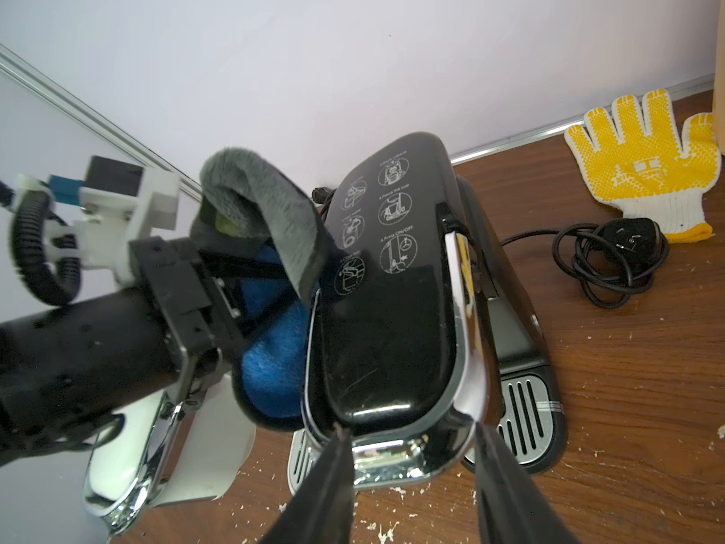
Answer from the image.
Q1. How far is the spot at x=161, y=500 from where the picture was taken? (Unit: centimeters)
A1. 23 cm

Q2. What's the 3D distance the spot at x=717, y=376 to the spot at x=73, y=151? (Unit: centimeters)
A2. 105 cm

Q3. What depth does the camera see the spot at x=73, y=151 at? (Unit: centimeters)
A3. 70 cm

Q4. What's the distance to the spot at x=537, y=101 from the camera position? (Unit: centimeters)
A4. 42 cm

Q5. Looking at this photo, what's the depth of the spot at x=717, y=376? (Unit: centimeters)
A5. 21 cm

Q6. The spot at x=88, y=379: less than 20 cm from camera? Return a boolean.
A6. True

